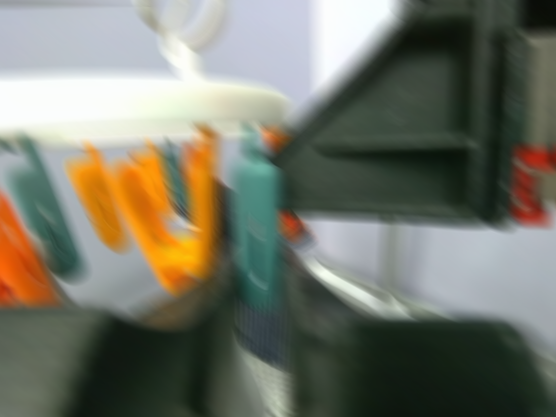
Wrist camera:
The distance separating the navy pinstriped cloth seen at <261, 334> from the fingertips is 12in.
